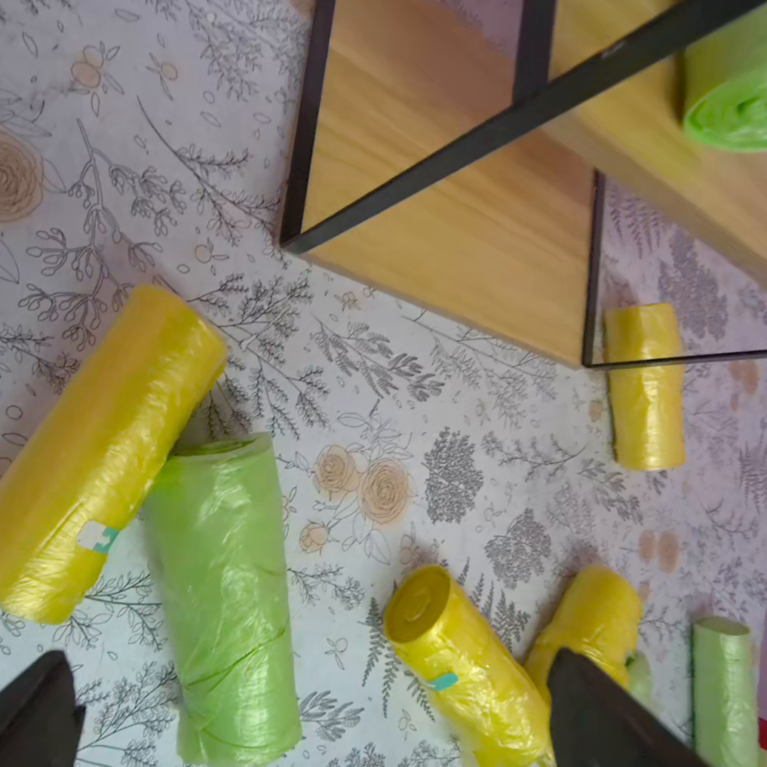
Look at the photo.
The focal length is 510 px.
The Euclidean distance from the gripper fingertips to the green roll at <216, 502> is 0.135m.
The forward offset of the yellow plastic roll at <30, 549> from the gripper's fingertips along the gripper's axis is 0.081m.
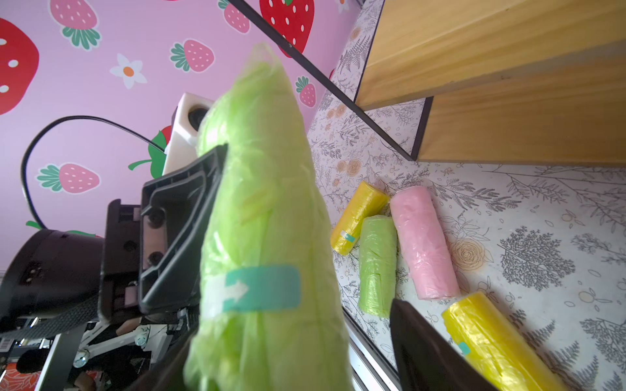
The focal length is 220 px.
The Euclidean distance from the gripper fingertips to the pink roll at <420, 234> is 0.247m.
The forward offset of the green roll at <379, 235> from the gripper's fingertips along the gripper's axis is 0.216m.
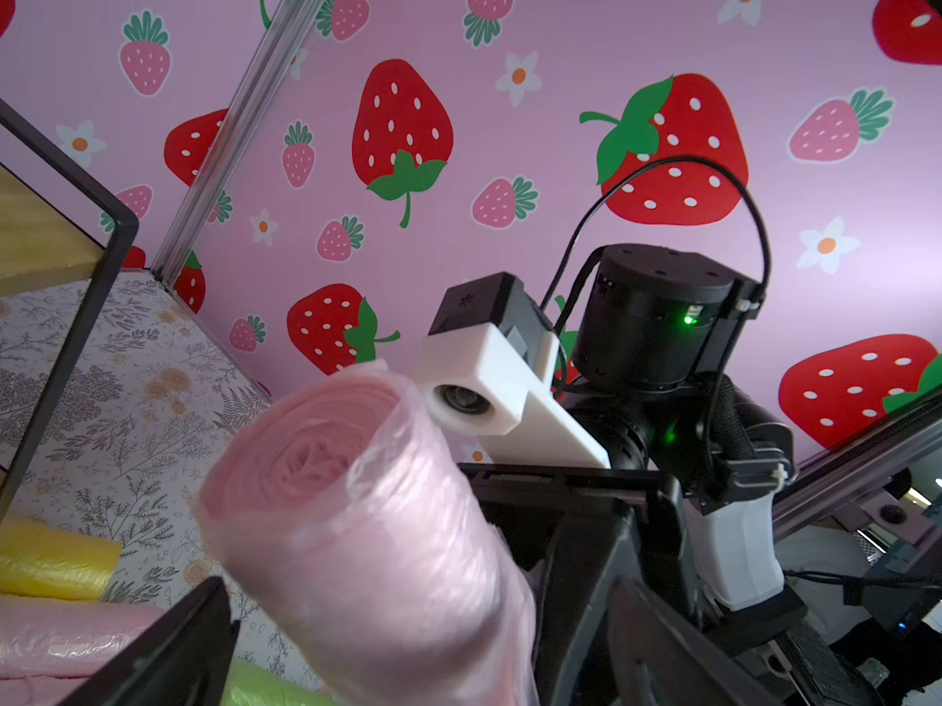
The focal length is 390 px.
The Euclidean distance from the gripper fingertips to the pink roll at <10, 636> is 0.443m.
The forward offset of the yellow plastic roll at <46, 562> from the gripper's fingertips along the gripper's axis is 0.174m.
